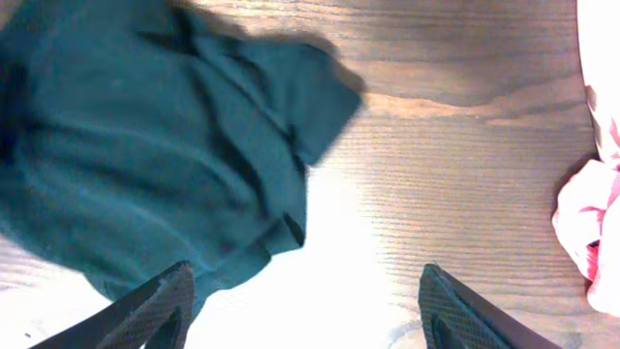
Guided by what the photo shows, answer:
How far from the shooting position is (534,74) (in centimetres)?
25.9

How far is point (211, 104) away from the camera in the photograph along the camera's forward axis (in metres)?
0.253

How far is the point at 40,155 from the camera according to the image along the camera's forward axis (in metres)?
0.258

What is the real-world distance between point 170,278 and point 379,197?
218 mm

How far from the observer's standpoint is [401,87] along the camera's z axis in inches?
10.39

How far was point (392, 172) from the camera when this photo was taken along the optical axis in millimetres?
272

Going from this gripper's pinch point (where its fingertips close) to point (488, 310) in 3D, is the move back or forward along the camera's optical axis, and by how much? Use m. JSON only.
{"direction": "back", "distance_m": 0.029}

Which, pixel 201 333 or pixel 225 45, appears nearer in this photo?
pixel 225 45

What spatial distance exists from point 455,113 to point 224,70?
195 millimetres

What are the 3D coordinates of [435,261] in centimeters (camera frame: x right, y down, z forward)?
(11.4, 7.8, 27.9)

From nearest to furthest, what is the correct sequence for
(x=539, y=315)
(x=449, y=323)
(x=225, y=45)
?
(x=449, y=323), (x=225, y=45), (x=539, y=315)

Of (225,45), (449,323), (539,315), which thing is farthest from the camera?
(539,315)

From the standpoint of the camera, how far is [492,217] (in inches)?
10.74

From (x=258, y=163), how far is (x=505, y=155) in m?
0.210

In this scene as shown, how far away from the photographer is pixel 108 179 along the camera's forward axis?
25.6cm

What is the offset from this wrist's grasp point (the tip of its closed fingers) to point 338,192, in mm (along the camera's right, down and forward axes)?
(28, -18, 181)

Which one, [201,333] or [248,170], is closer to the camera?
[248,170]

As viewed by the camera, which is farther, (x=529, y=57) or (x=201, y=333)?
(x=201, y=333)

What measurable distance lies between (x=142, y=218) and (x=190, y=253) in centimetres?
4.8

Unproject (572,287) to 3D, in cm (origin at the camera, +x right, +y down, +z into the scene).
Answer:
(23.6, 10.2, 27.7)

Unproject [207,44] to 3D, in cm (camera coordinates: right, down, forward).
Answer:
(-7.9, -10.2, 24.8)

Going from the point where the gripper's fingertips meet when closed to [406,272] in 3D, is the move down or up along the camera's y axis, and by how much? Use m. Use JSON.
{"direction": "down", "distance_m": 0.054}

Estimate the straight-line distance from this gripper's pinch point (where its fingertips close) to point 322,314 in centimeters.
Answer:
21.6

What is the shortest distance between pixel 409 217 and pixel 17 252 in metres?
0.363

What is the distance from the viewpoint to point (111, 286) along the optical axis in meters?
0.274

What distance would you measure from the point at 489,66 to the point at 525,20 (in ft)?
0.147

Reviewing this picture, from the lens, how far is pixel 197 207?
0.257m
